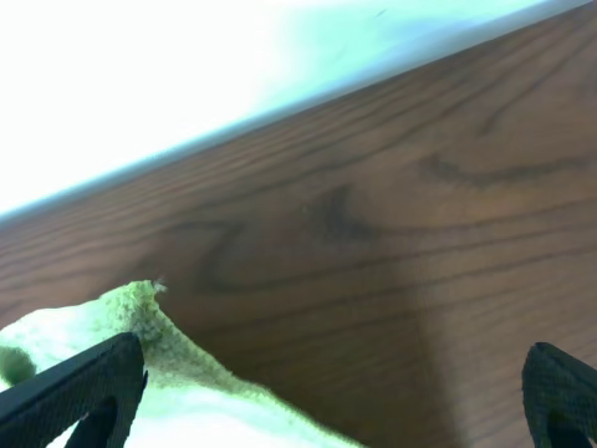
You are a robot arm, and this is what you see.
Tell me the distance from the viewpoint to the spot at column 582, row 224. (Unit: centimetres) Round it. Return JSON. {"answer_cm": 22}
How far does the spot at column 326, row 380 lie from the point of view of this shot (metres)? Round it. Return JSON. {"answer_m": 0.24}
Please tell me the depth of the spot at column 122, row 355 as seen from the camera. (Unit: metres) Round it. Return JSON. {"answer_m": 0.09}
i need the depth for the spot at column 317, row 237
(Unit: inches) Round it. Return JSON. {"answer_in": 10}
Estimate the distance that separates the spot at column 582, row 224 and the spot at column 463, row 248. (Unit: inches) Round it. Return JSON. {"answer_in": 3}
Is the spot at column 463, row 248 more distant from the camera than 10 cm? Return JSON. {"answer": true}
